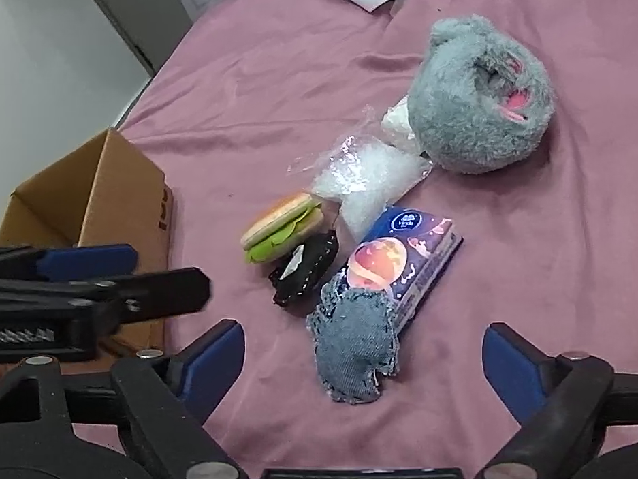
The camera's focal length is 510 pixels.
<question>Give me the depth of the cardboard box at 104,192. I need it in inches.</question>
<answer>It's 13.9 inches away.</answer>
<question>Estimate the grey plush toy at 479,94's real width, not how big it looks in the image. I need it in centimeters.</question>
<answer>Looks like 8.2 centimeters.</answer>
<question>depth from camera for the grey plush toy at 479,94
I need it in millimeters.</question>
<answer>Roughly 276 millimeters from the viewpoint.</answer>
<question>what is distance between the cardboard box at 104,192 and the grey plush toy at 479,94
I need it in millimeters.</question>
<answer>~278 millimeters</answer>
